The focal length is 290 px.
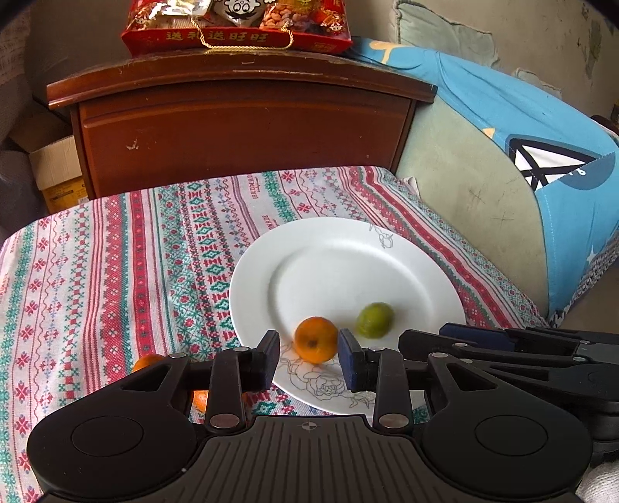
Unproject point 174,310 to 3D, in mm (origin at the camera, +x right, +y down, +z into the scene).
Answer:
(-107, 34, 208)

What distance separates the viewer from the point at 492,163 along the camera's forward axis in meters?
0.288

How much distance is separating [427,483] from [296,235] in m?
0.252

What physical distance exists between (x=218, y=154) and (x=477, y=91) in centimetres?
33.7

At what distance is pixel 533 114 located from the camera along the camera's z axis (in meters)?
0.215

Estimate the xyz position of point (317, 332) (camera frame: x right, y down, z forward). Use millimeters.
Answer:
(4, 43, 186)

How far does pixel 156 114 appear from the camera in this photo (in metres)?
0.246

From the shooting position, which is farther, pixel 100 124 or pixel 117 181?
pixel 117 181

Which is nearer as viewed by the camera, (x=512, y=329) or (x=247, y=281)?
(x=512, y=329)

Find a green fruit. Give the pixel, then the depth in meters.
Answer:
[375,320], 0.207 meters

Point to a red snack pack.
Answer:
[236, 23]

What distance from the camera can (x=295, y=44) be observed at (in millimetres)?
394

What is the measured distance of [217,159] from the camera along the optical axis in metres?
0.318

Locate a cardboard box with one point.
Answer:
(58,170)

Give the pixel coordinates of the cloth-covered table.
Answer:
[96, 271]

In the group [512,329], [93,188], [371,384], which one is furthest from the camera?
[93,188]

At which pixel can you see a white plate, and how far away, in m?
(406, 255), 0.286 m

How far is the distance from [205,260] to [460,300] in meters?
0.237

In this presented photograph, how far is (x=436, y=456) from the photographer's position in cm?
4.4

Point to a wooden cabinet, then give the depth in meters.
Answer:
[240, 131], 0.303 meters

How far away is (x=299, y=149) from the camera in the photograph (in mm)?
352

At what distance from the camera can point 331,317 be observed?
22.7 centimetres

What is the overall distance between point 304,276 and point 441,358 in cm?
16.9
